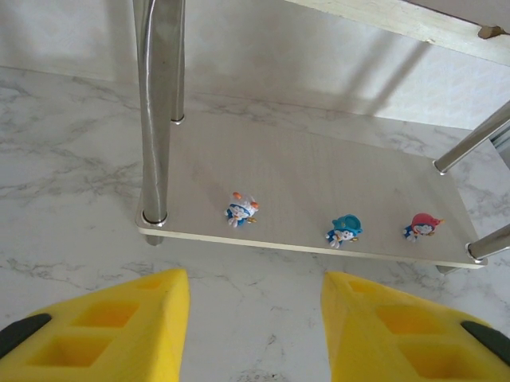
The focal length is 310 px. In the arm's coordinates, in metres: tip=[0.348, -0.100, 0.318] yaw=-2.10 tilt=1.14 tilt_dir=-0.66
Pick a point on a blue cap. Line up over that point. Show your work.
Blue cap: at (345, 228)
Spot straight below the gripper: (178, 370)
Gap right in the picture ≈ 0.166 m
Gap up in the picture ≈ 0.144 m
Picture right, in the arm's axes = (cos(yaw), sin(yaw)) = (cos(-2.10), sin(-2.10)) = (-0.505, -0.863)
Picture up, in the arm's axes = (-sin(yaw), cos(yaw)) = (0.863, -0.505)
Move = gap right × picture right + gap up × picture up = 0.166 × (-0.505, -0.863) + 0.144 × (0.863, -0.505) = (0.040, -0.216) m
New position = tip + move = (0.348, -0.100) + (0.040, -0.216) = (0.388, -0.316) m
Length of the move = √(0.040² + (-0.216)²) = 0.220 m
Already lined up (within 0.02 m)? 0.220 ≥ 0.02, so no
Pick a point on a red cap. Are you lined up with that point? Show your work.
Red cap: at (422, 225)
Spot straight below the gripper: (178, 370)
Gap right in the picture ≈ 0.287 m
Gap up in the picture ≈ 0.170 m
Picture right, in the arm's axes = (cos(yaw), sin(yaw)) = (cos(-2.10), sin(-2.10)) = (-0.505, -0.863)
Picture up, in the arm's axes = (-sin(yaw), cos(yaw)) = (0.863, -0.505)
Move = gap right × picture right + gap up × picture up = 0.287 × (-0.505, -0.863) + 0.170 × (0.863, -0.505) = (0.002, -0.334) m
New position = tip + move = (0.348, -0.100) + (0.002, -0.334) = (0.350, -0.434) m
Length of the move = √(0.002² + (-0.334)²) = 0.334 m
Lined up (within 0.02 m)? 0.334 ≥ 0.02, so no
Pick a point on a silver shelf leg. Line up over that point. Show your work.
Silver shelf leg: at (154, 119)
Spot straight below the gripper: (178, 370)
Gap right in the picture ≈ -0.055 m
Gap up in the picture ≈ 0.137 m
Picture right, in the arm's axes = (cos(yaw), sin(yaw)) = (cos(-2.10), sin(-2.10)) = (-0.505, -0.863)
Picture up, in the arm's axes = (-sin(yaw), cos(yaw)) = (0.863, -0.505)
Move = gap right × picture right + gap up × picture up = -0.055 × (-0.505, -0.863) + 0.137 × (0.863, -0.505) = (0.146, -0.022) m
New position = tip + move = (0.348, -0.100) + (0.146, -0.022) = (0.494, -0.122) m
Length of the move = √(0.146² + (-0.022)²) = 0.148 m
Already lined up (within 0.02 m)? 0.148 ≥ 0.02, so no
